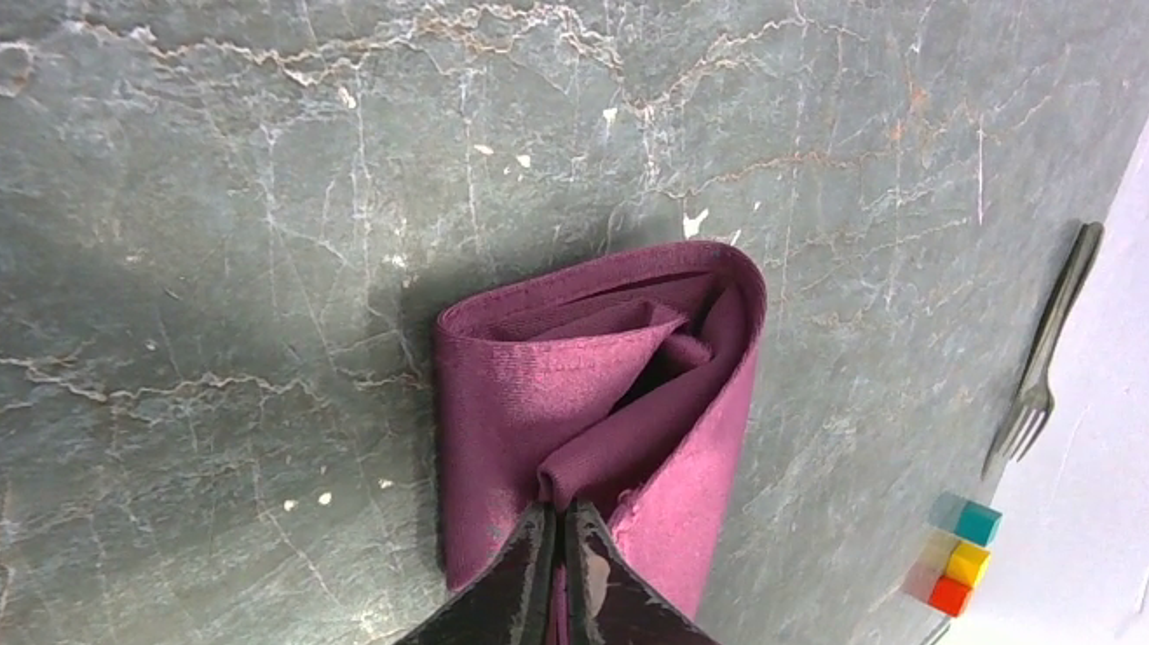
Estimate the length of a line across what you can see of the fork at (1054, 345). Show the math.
Physical size ≈ 19.5 cm
Endpoints: (1010, 459), (1102, 225)
Size in the image = √((1102 − 1010)² + (459 − 225)²) = 251 px
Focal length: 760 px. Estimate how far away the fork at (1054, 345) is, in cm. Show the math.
Distance from the camera = focal length × physical size ÷ size in the image = 760 × 19.5 ÷ 251 = 59.0 cm
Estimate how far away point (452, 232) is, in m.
0.145
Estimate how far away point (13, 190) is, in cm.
9.3
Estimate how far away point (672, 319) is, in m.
0.169
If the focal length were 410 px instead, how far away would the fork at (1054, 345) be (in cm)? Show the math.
Distance from the camera = focal length × physical size ÷ size in the image = 410 × 19.5 ÷ 251 = 31.9 cm
